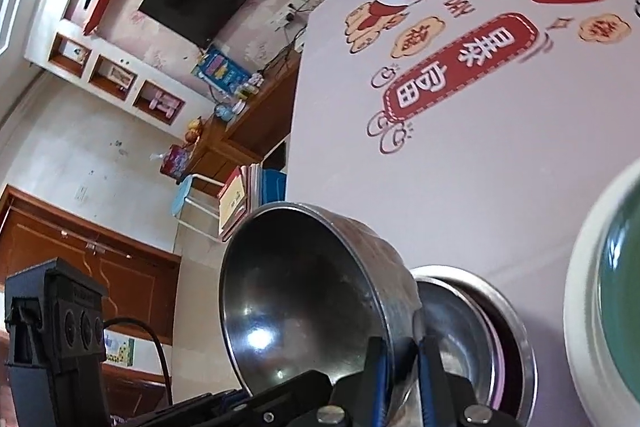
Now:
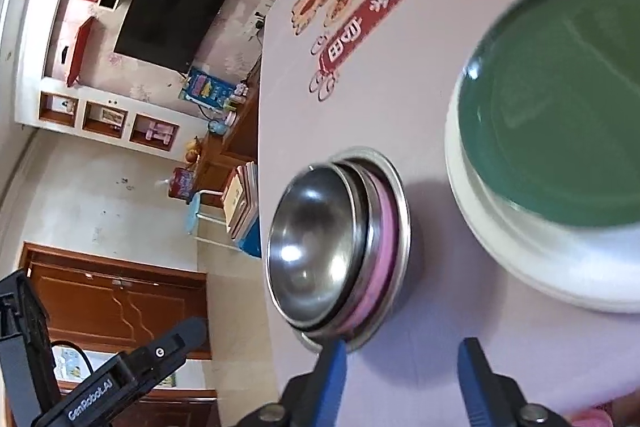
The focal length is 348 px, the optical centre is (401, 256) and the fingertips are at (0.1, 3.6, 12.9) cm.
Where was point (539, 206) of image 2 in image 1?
out of view
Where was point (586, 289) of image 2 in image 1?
out of view
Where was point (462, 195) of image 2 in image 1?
[576, 354]
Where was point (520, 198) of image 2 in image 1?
[635, 389]
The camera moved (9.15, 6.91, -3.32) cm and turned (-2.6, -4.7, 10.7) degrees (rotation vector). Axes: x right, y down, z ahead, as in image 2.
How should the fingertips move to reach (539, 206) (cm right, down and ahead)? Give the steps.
In image 1: out of view, so can't triangulate
Depth by eye: about 15.4 cm
Right of the camera: about 6.5 cm
Down from the camera: about -2.4 cm
Offset = (right, down, depth) - fingertips = (6.5, -2.4, 15.4) - (0.1, 3.6, 12.9) = (6.4, -6.0, 2.5) cm
Between the fingers? no
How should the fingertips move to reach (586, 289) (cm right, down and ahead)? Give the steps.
In image 1: out of view, so can't triangulate
Depth by eye: about 15.0 cm
Right of the camera: about 8.9 cm
Down from the camera: about 1.6 cm
Offset = (right, down, depth) - fingertips = (8.9, 1.6, 15.0) - (0.1, 3.6, 12.9) = (8.8, -2.0, 2.1) cm
Between the fingers? no
